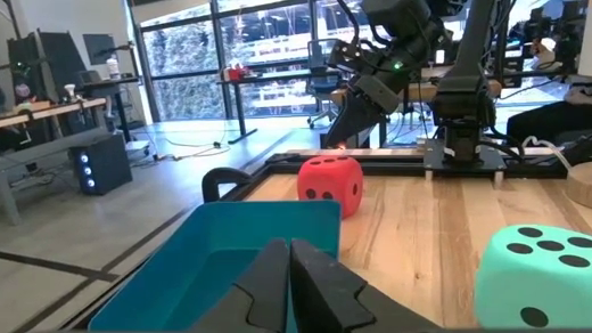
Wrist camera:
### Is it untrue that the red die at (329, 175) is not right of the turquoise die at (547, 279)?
no

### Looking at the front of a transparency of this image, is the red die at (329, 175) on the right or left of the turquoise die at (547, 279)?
left

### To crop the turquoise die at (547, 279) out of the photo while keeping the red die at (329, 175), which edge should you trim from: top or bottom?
bottom

